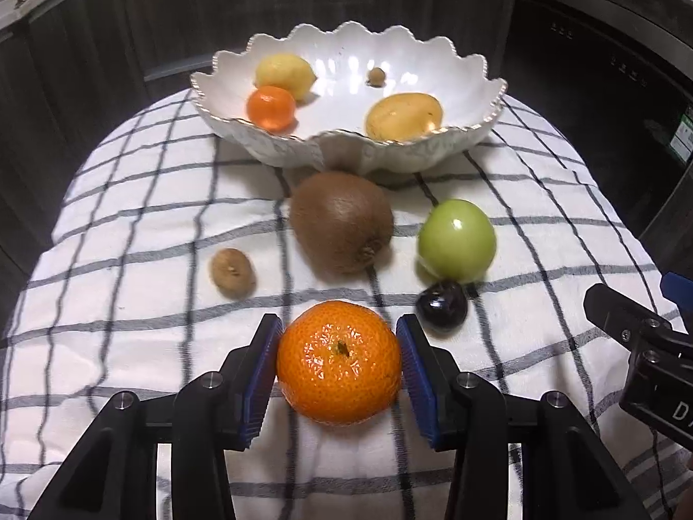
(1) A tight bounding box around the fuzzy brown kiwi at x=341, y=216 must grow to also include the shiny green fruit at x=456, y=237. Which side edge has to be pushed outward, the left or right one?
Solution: right
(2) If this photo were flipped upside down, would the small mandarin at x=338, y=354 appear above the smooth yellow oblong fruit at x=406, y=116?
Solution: yes
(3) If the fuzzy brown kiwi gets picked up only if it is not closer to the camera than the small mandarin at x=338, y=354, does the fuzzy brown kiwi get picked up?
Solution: yes
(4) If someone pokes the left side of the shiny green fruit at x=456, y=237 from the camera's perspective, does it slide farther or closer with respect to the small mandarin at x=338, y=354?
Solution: farther
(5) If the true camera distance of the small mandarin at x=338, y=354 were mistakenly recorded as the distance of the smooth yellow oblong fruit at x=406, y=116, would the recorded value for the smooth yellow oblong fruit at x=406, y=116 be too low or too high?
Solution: too low
